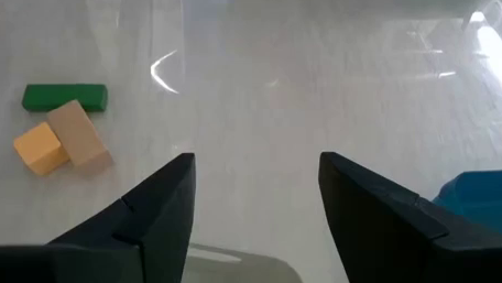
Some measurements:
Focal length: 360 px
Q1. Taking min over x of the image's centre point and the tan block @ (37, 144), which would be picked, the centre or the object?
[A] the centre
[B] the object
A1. [B]

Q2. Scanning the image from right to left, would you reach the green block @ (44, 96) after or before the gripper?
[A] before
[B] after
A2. [B]

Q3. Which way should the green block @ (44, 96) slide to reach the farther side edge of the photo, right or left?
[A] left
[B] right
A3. [B]

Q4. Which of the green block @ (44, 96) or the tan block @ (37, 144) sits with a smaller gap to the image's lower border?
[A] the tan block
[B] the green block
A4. [A]

